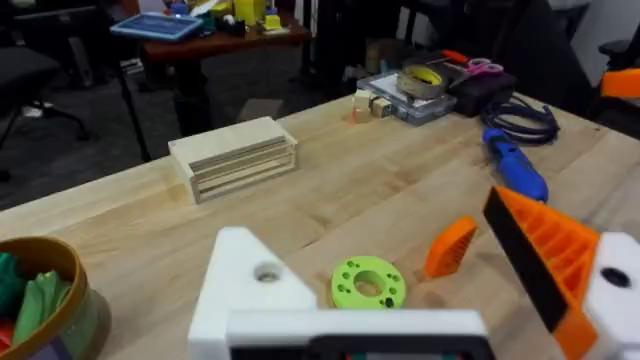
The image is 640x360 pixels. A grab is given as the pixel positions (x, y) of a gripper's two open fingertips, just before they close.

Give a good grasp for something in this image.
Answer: [[438, 227], [467, 254]]

